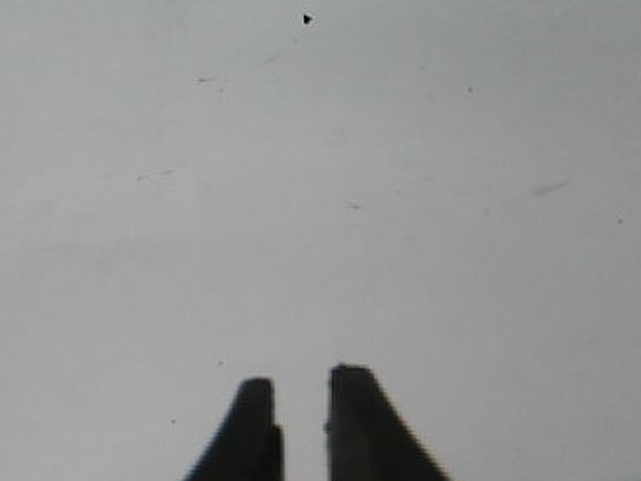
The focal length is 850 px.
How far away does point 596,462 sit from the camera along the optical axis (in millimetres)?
326

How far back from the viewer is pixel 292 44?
1.314 ft

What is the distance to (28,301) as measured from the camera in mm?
353

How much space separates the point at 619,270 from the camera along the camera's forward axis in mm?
356

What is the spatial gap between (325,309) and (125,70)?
150mm

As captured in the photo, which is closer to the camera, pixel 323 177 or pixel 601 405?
pixel 601 405

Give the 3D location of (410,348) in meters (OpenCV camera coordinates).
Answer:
(0.036, 0.043, 0.344)

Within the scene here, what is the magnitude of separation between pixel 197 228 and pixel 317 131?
7.0 centimetres

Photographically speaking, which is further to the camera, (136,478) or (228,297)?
(228,297)

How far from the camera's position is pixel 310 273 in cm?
35.6

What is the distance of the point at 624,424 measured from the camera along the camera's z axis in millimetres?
332

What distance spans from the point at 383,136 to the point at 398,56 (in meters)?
0.04

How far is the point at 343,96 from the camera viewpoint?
38.9cm

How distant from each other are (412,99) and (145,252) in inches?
5.43

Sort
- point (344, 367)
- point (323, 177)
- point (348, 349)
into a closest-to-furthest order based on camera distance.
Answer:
point (344, 367) → point (348, 349) → point (323, 177)

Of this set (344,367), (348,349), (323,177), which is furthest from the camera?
(323,177)

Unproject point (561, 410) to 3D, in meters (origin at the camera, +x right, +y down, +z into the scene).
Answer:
(0.092, 0.065, 0.334)

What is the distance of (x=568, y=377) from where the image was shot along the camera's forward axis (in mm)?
339

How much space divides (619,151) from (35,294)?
257 millimetres

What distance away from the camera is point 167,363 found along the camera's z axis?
1.123 feet

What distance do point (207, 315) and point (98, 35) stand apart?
0.15 metres

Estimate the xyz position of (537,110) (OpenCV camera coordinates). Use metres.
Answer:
(0.097, -0.059, 0.385)
